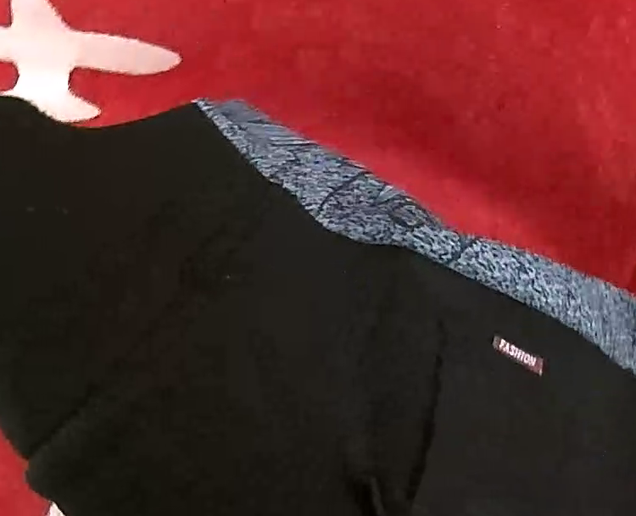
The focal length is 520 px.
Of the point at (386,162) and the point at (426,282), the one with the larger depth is the point at (386,162).
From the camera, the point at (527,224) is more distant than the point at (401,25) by 3.2 cm.
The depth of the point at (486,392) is 15.8 cm.
